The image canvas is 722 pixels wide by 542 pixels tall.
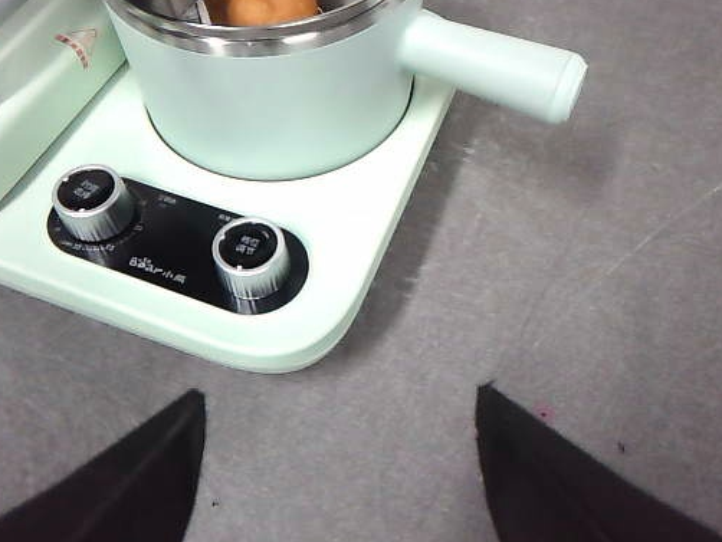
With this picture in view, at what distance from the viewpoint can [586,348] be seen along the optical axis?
34.5 cm

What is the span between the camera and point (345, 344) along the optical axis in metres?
0.345

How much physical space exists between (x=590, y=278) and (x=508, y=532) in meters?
0.285

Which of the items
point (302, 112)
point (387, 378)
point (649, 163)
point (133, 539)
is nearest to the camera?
point (133, 539)

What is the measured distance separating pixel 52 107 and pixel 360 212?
0.172 meters

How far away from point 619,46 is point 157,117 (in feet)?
1.096

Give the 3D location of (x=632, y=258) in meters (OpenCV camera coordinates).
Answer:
(0.153, -0.008, 0.375)

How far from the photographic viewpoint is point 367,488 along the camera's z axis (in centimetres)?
30.6

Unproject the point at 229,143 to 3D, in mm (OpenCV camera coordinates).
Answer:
(-65, -63, 314)

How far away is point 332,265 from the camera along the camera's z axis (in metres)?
0.307

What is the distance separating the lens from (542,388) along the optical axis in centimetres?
33.3

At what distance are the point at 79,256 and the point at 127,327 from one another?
41 millimetres

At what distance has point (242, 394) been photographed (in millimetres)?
330

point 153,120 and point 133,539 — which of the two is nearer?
point 133,539

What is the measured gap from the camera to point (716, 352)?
34.3 cm

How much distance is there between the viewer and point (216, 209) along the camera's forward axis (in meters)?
0.323

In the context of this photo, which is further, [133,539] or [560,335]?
[560,335]

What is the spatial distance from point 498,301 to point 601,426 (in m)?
0.081

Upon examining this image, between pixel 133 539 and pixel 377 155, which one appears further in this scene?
pixel 377 155

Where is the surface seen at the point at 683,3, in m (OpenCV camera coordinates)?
(0.245, -0.204, 0.500)

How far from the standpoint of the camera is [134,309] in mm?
293

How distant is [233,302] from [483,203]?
0.583 ft

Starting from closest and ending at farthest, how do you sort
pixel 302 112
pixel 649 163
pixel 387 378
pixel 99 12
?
pixel 302 112 → pixel 387 378 → pixel 99 12 → pixel 649 163
